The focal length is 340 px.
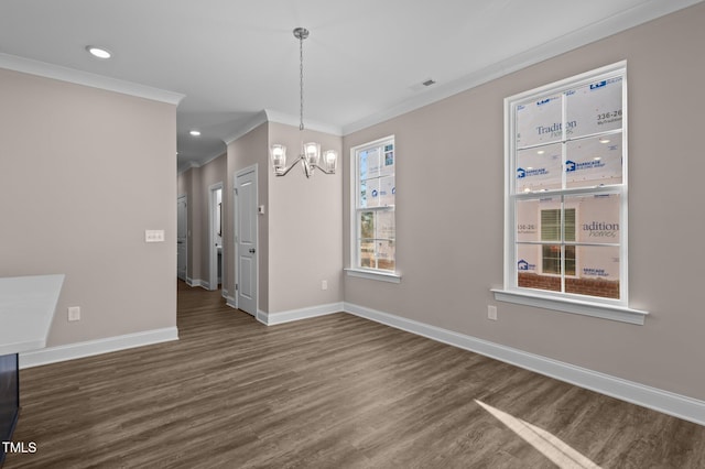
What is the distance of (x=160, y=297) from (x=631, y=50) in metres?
4.73

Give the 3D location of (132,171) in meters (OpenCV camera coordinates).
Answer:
(-2.30, -0.66, 3.53)

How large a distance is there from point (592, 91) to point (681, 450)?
245 cm

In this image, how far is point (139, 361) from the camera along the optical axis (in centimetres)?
311

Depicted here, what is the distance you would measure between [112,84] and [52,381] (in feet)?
9.07

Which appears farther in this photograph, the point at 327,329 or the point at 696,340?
the point at 327,329

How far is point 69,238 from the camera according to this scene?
3.19 meters

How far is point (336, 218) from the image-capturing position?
16.3 feet

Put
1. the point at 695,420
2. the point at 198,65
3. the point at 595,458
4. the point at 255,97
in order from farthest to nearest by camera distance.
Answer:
the point at 255,97
the point at 198,65
the point at 695,420
the point at 595,458

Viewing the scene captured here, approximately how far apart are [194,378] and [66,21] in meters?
2.85

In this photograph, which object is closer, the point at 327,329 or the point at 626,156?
the point at 626,156

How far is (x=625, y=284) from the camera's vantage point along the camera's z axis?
244 centimetres

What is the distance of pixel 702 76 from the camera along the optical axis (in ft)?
6.96

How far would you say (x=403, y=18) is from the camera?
2.45 meters

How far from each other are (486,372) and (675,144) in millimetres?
2114

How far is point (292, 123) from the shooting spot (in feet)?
14.8

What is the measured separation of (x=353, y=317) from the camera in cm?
465

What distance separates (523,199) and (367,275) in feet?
7.33

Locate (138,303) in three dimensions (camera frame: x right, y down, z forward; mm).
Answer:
(-2256, 725, 3553)

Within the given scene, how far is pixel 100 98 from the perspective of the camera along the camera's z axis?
3357 mm

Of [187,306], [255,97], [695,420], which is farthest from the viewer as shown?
[187,306]

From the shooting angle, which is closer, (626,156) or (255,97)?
(626,156)

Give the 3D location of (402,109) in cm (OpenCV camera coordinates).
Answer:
(61, -151, 408)
